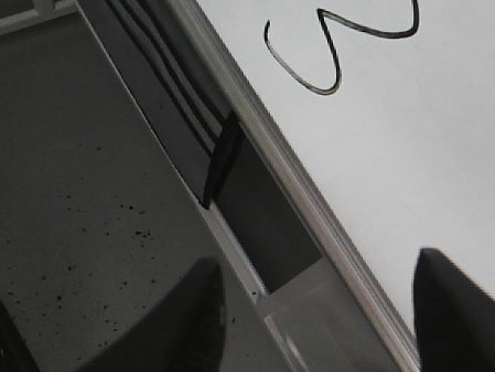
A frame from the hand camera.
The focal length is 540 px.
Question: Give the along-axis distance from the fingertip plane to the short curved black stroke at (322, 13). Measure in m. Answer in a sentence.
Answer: Measured along the approach axis, the fingertips are short of the short curved black stroke at (322, 13) by 0.225 metres.

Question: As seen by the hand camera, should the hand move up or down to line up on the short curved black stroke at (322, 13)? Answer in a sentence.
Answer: In the wrist camera image, pointing straight at the short curved black stroke at (322, 13) requires the gripper to move up.

